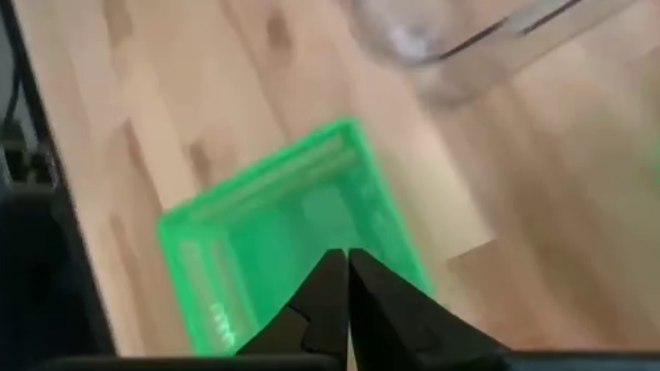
> Which side would I find the green basket at (272, 259) on relative to my fingers, left or right?
A) left
B) right
A) left
> Distance from the jaw tips to the green basket at (272, 259) along the approach axis?
A) 0.274 m
B) 0.124 m
C) 0.185 m
C) 0.185 m
